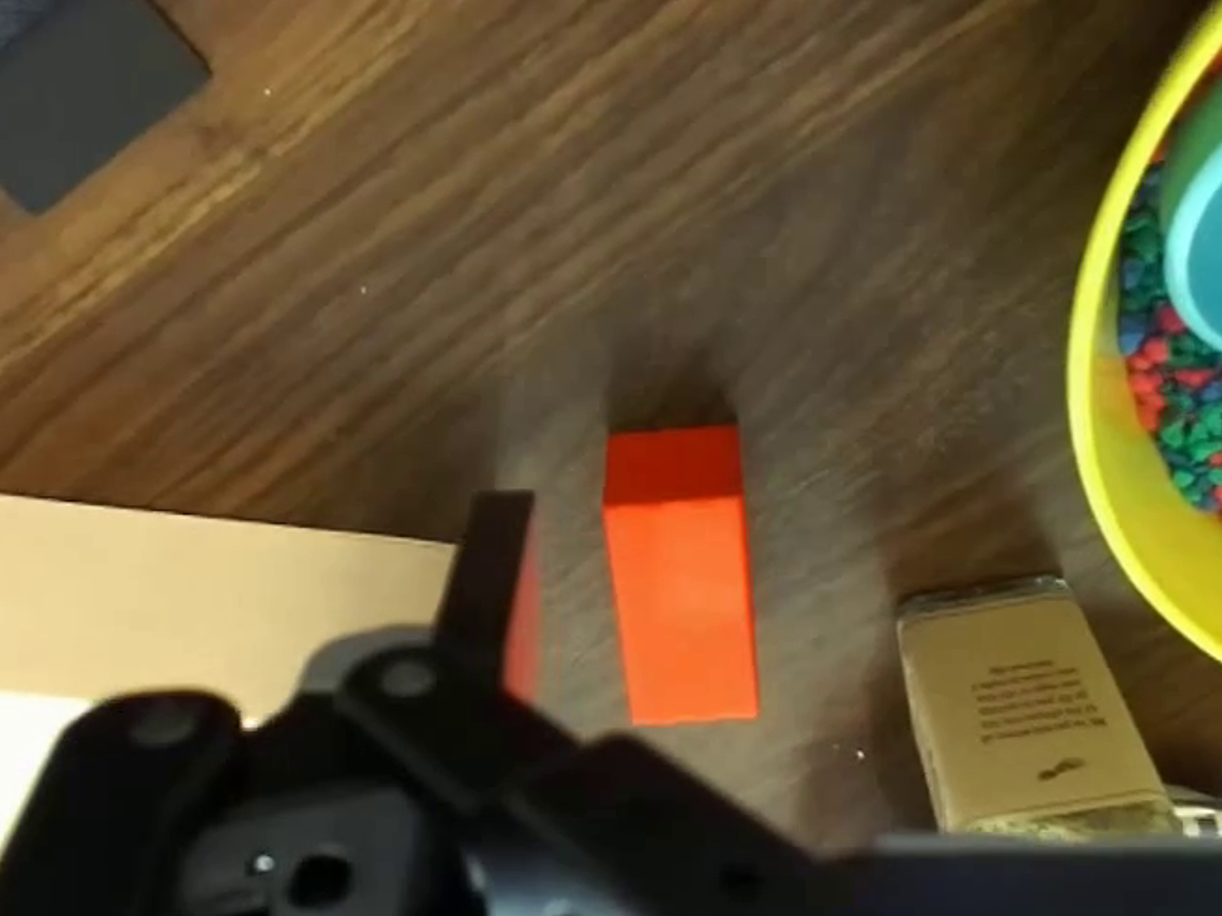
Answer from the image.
Compared to the box near (1030, 743), is the orange block near (674, 472) more to the left or to the right in this photo? left
Would a 10 millimeters gap between the fingers be too small for the orange block near (674, 472)? Return a boolean. true
On screen, must the box near (1030, 743) move down or up to reach the orange block near (674, 472)? up
